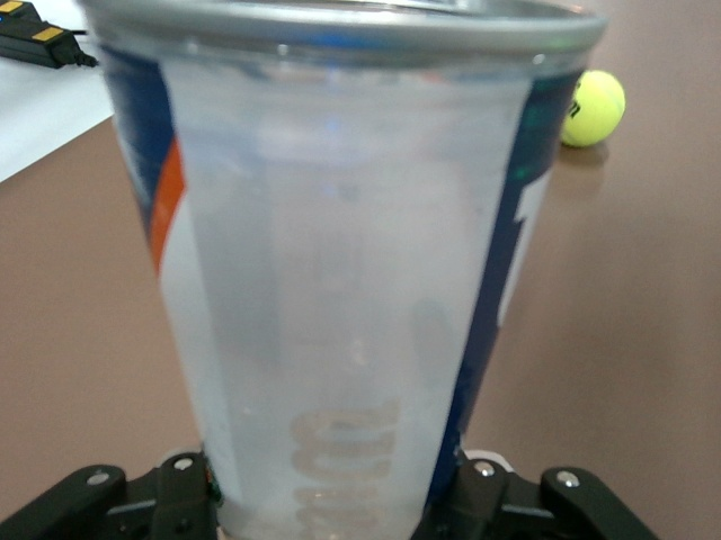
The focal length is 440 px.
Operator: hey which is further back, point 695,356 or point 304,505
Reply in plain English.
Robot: Point 695,356 lies farther out.
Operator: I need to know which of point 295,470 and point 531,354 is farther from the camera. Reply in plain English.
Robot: point 531,354
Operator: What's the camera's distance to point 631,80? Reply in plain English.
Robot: 523 millimeters.
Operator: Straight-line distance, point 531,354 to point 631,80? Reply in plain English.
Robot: roughly 431 millimeters
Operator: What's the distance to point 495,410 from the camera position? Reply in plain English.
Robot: The camera is 262 millimeters from point 495,410.
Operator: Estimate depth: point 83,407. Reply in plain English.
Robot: Approximately 258 millimeters.
